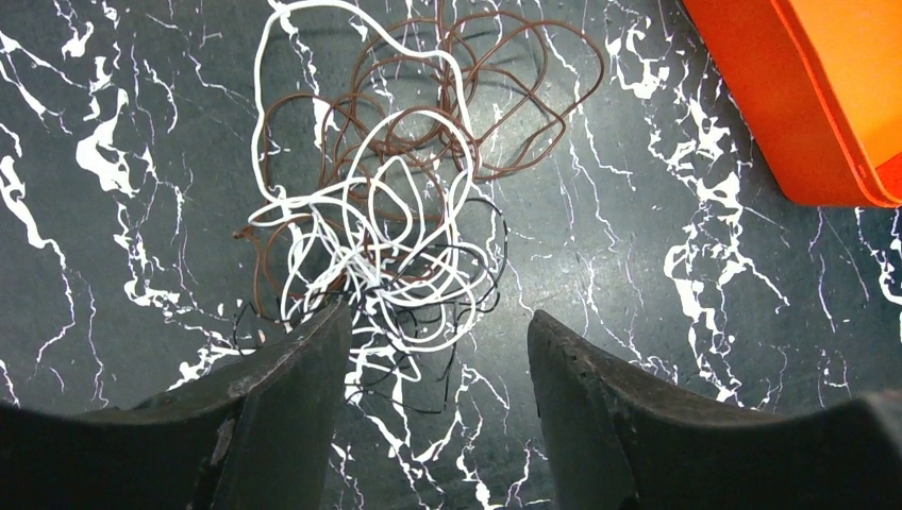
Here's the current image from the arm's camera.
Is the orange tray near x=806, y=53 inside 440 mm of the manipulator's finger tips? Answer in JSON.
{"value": true}
